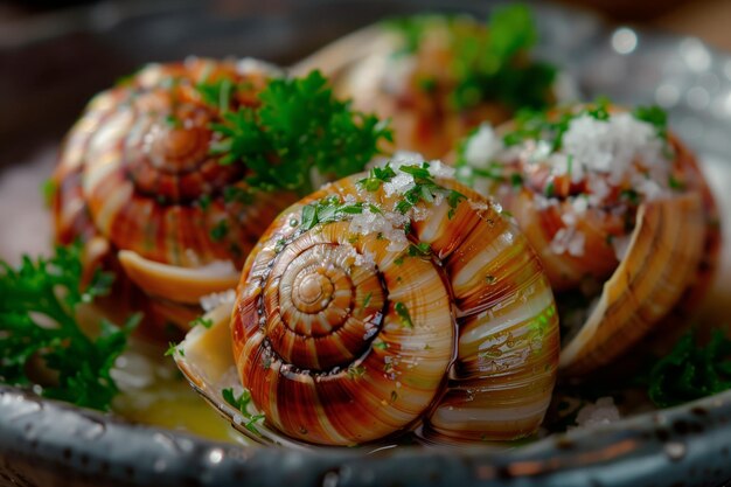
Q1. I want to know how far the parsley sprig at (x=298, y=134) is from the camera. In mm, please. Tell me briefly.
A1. Somewhere near 137 mm.

